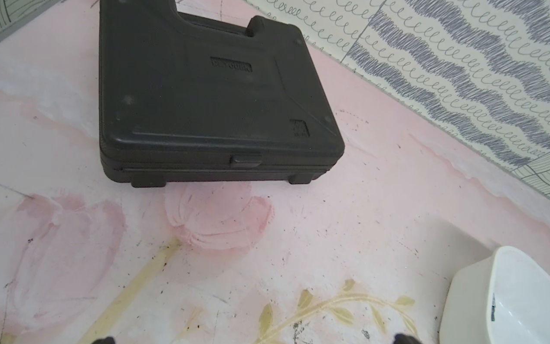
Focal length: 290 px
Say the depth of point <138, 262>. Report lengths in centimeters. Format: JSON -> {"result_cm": 22.6}
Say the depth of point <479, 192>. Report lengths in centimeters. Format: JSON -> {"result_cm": 51.0}
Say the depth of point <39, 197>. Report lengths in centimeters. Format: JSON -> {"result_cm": 21.7}
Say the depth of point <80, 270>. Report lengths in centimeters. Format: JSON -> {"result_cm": 20.5}
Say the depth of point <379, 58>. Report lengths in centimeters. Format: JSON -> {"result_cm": 53.7}
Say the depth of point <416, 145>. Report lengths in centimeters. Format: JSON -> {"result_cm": 49.8}
